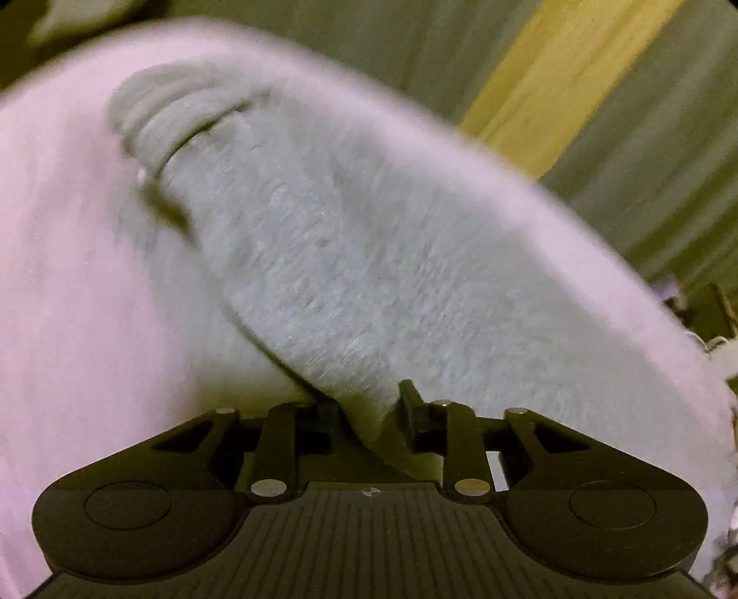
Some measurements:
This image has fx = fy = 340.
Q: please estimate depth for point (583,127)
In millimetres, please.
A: ~816 mm
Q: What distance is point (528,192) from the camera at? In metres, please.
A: ~0.403 m
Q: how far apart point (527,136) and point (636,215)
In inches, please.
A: ~19.7 in
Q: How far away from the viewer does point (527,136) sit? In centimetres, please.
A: ~91.2 cm
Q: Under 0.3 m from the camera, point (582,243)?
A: No
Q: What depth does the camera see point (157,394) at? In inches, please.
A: ~5.4 in
